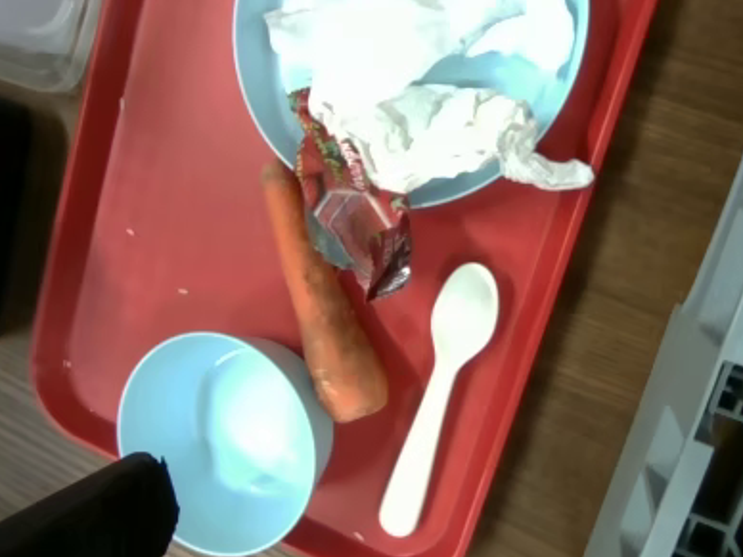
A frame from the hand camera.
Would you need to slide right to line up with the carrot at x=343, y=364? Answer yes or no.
no
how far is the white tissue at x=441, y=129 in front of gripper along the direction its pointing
21.5cm
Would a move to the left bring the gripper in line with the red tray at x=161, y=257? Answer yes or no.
yes
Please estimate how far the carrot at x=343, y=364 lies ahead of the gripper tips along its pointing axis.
18.8cm
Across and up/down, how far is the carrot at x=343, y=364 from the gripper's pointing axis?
left: 5.9cm, down: 10.6cm
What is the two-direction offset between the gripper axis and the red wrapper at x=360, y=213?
left: 4.9cm, down: 3.5cm
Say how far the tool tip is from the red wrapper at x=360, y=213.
22.3cm
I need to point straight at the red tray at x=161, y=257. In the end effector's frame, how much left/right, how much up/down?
left: 18.2cm, down: 8.4cm
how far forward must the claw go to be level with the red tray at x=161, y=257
26.8cm
